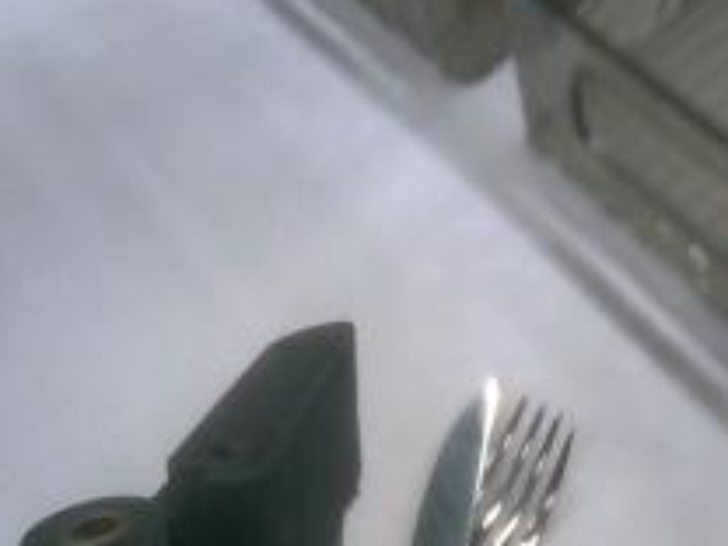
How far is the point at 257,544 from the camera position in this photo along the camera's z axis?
0.228 ft

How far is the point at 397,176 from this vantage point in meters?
0.266

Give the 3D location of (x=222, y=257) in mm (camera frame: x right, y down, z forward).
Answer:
(-46, -5, 271)

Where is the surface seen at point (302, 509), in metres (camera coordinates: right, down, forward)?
(-0.006, 0.024, 0.079)

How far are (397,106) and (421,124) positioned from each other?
1.3 cm

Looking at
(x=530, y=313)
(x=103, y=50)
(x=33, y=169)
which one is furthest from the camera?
(x=103, y=50)

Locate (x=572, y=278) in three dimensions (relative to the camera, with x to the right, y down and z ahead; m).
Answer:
(0.065, 0.001, 0.229)

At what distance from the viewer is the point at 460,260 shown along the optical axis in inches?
9.60

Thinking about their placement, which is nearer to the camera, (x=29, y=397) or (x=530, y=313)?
(x=530, y=313)

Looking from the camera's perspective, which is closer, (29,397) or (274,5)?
(29,397)

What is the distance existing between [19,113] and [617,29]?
23.2 centimetres

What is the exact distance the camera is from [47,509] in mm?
246

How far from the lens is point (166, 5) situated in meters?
0.338

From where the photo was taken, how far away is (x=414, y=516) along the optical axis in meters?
0.211

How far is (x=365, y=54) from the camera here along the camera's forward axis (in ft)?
0.972

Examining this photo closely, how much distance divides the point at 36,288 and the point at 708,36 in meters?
0.250

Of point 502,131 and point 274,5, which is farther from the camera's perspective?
point 274,5

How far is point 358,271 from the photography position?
0.829 ft

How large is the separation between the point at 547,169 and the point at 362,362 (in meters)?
0.088

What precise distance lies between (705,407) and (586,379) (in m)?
0.035

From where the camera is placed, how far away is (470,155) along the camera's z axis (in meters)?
0.262

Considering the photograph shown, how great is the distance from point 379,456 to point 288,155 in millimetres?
117

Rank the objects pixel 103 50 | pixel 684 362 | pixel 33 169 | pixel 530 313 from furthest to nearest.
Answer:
pixel 103 50 → pixel 33 169 → pixel 530 313 → pixel 684 362
